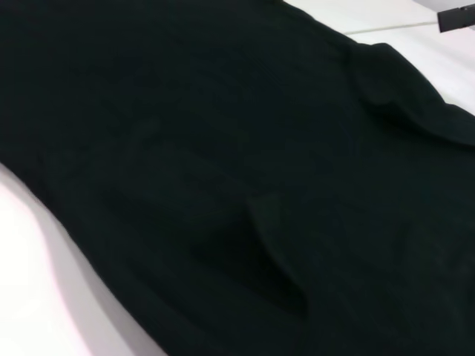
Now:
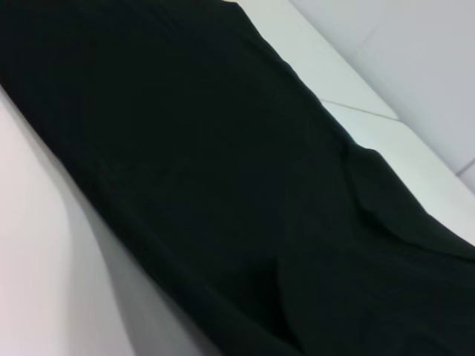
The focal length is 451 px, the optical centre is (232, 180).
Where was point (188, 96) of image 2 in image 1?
[220, 94]
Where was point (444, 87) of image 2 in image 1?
out of view
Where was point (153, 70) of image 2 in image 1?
[175, 79]
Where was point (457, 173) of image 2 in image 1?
out of view
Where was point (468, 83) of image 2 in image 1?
out of view
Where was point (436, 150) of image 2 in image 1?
out of view
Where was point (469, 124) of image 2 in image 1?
out of view
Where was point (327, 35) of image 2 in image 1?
out of view
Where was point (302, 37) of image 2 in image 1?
out of view
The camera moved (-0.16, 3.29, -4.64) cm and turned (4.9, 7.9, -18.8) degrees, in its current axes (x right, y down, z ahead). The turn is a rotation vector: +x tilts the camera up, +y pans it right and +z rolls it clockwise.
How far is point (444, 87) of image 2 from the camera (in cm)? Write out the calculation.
Match in image 1: out of view, so can't triangulate
Depth by eye ≈ 96.1 cm
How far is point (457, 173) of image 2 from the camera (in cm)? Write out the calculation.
Match in image 1: out of view, so can't triangulate
Depth by eye ≈ 94.6 cm
